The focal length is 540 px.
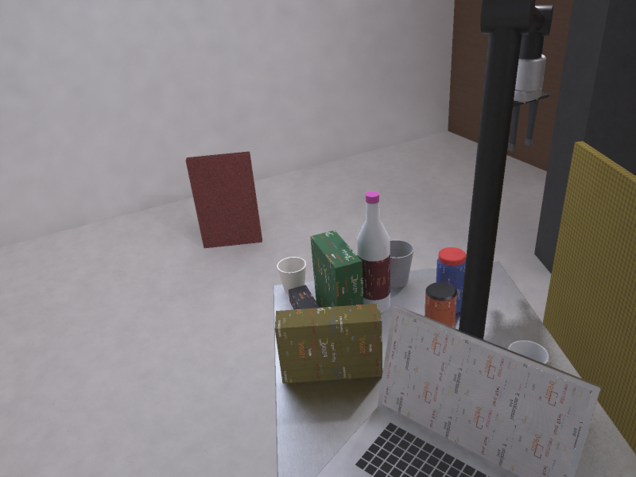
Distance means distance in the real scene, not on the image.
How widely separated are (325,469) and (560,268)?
889mm

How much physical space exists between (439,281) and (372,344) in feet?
0.873

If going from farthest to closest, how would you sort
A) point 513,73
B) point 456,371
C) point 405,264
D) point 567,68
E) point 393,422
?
point 567,68 → point 405,264 → point 393,422 → point 456,371 → point 513,73

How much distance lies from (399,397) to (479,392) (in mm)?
163

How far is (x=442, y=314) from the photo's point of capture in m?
1.144

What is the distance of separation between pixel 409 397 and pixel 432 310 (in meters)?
0.233

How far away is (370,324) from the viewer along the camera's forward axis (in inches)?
40.96

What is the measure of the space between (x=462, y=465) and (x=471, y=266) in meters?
0.338

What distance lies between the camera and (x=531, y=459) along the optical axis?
33.48 inches

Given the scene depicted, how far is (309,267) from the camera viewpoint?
2.878 metres

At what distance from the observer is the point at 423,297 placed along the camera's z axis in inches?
52.45

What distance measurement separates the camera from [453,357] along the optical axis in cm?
90.5

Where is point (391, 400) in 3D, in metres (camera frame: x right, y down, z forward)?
(0.138, 0.304, 1.005)

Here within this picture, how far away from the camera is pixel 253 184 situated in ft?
9.707

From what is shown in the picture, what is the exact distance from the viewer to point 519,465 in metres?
0.865

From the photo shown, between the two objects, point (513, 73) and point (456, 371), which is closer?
point (513, 73)

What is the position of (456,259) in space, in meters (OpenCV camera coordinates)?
(0.309, 0.047, 1.193)

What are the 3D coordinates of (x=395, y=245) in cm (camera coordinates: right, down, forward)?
(20.2, 1.8, 139.5)

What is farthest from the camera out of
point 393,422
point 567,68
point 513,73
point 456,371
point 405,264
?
point 567,68

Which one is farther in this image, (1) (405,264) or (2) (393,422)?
(1) (405,264)

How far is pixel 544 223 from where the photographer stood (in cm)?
267.2

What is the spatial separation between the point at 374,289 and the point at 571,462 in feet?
1.825

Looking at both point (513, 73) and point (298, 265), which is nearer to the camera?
point (513, 73)
